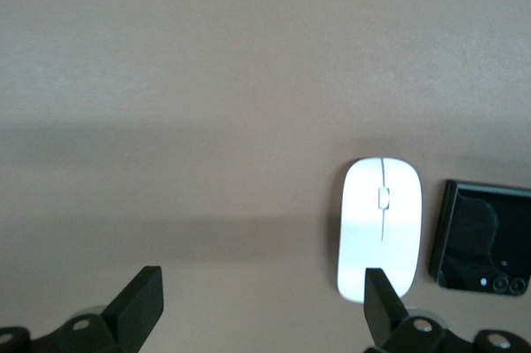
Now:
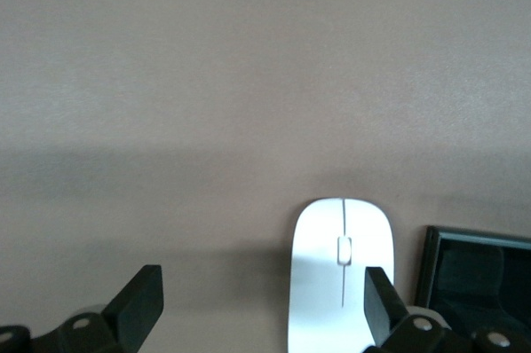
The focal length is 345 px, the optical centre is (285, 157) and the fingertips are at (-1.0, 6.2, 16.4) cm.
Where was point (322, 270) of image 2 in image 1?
[366, 215]
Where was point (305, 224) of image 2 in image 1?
[352, 179]
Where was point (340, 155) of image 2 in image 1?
[378, 123]
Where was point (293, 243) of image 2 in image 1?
[343, 195]
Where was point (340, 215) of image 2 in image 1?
[380, 171]
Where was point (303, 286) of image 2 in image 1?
[351, 228]
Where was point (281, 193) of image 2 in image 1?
[330, 155]
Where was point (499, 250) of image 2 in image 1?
[503, 198]
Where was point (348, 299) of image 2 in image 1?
[387, 235]
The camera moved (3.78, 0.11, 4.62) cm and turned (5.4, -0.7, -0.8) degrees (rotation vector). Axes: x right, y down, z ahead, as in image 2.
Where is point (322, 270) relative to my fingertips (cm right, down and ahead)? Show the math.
Match in image 1: (366, 215)
Lens distortion: small
With the camera's turn undone = (366, 215) rotated by (-5.4, 0.7, 0.8) degrees = (371, 250)
Shift in x = 371 - 322 = 49 px
Pixels from centre = 371 - 285 = 86 px
Depth = (focal length · move right - pixels from centre · move ahead) / shift = (345 · 3.78 - 86 · 4.62) / 49 = (1304.1 - 397.32) / 49 = 906.78 / 49 = 18.5 cm
Right of the camera = (x - centre x) · depth / focal length = (322 - 285) · 18.5 / 345 = 2.0 cm
Down from the camera = (y - centre y) · depth / focal length = (270 - 157) · 18.5 / 345 = 6.1 cm
Offset = (right, down, depth) - fingertips = (2.0, 6.1, 18.5) - (-1.0, 6.2, 16.4) = (3.0, -0.1, 2.1) cm
Between the fingers? no
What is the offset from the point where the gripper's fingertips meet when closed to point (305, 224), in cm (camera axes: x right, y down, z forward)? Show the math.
Match in image 1: (352, 179)
Lens distortion: small
With the camera's turn undone = (352, 179) rotated by (-5.4, 0.7, 0.8) degrees = (357, 213)
Shift in x = 357 - 305 = 52 px
Pixels from centre = 357 - 285 = 72 px
Depth = (focal length · move right - pixels from centre · move ahead) / shift = (345 · 3.78 - 72 · 4.62) / 52 = (1304.1 - 332.64) / 52 = 971.46 / 52 = 18.7 cm
Right of the camera = (x - centre x) · depth / focal length = (305 - 285) · 18.7 / 345 = 1.1 cm
Down from the camera = (y - centre y) · depth / focal length = (224 - 157) · 18.7 / 345 = 3.6 cm
Offset = (right, down, depth) - fingertips = (1.1, 3.6, 18.7) - (-1.0, 6.2, 16.4) = (2.1, -2.6, 2.3) cm
Between the fingers? no
